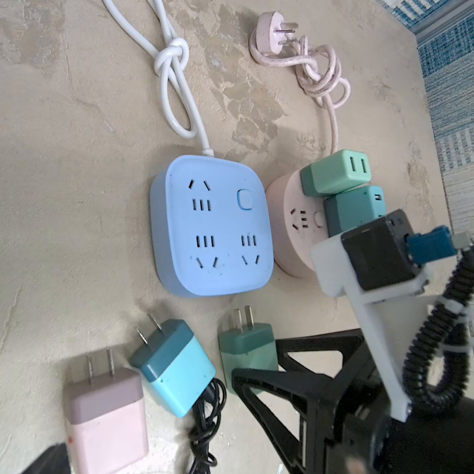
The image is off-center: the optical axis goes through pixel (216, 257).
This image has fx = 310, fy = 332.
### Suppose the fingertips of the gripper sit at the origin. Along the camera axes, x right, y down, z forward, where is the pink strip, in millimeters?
[86, -66, 183]

